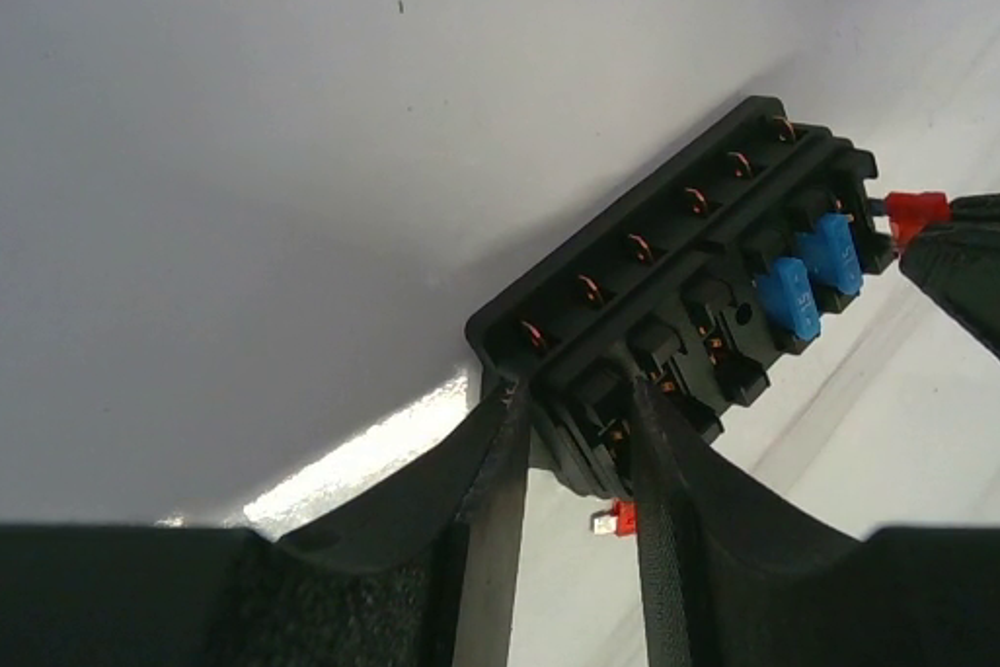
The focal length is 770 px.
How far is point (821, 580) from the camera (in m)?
0.039
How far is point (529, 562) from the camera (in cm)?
18.1
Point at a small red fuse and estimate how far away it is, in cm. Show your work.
Location: (911, 211)
Opposite edges: (891, 222), (947, 207)
Span in pixels = √((947 − 891)² + (222 − 207)²) = 58 px
Real span ≈ 1.2 cm
Distance from the camera = focal length × real span / span in pixels = 770 × 1.2 / 58 = 15.9 cm
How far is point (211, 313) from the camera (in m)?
0.129
